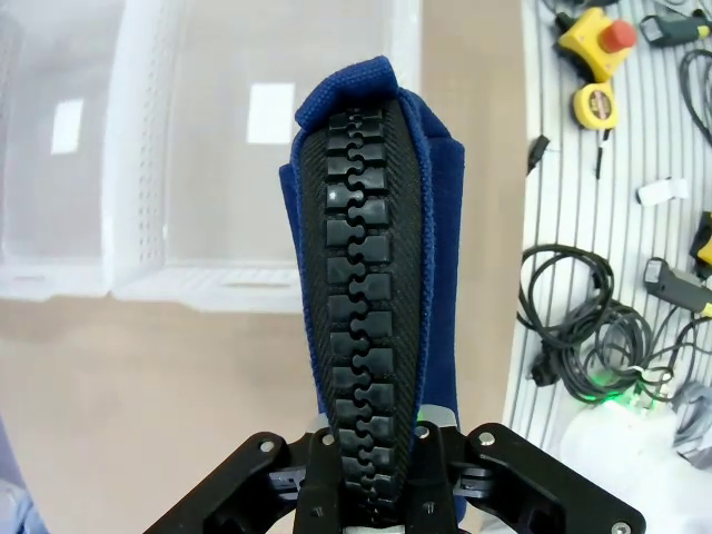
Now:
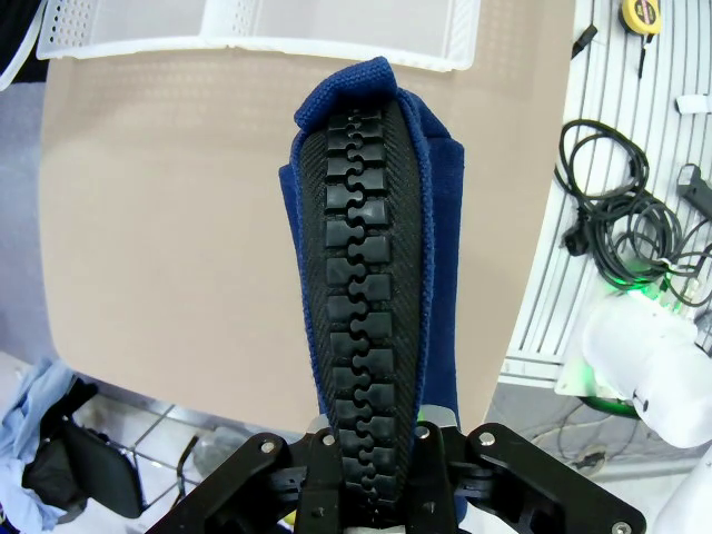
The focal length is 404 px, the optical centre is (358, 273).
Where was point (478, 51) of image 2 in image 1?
hidden
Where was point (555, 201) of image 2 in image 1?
[517, 337]
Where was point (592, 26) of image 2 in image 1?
[543, 136]
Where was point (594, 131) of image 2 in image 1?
[552, 254]
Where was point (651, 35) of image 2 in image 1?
[607, 130]
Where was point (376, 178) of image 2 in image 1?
moved
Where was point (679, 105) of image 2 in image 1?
[640, 197]
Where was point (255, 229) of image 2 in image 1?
[211, 446]
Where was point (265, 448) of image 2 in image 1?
on the gripper
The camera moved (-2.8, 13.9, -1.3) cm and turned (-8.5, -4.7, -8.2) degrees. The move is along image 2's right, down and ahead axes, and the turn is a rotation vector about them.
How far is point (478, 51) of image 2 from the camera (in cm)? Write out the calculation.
Same point in image 1: hidden, so can't triangulate
Depth by eye ≈ 33.1 cm
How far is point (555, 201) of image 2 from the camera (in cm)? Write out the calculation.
Same point in image 1: (517, 337)
Lens distortion: too large to triangulate
Depth by eye ≈ 49.3 cm
